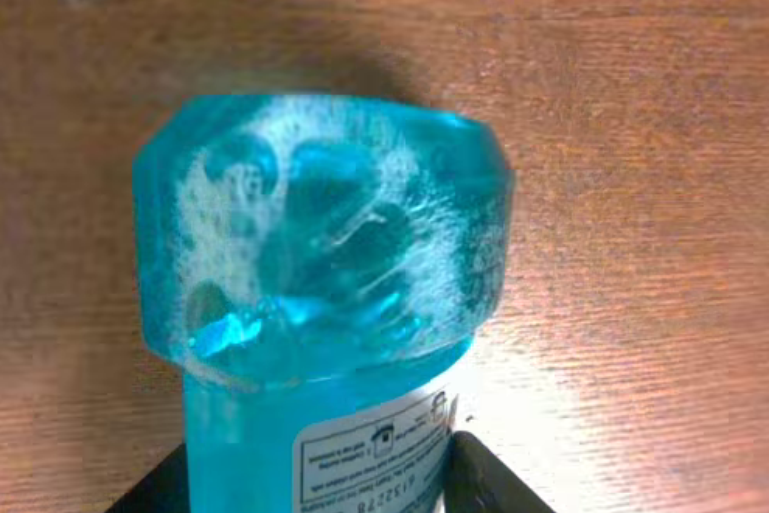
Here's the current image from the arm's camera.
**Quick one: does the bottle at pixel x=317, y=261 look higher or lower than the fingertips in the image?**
higher

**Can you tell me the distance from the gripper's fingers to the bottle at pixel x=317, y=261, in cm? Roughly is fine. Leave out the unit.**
5

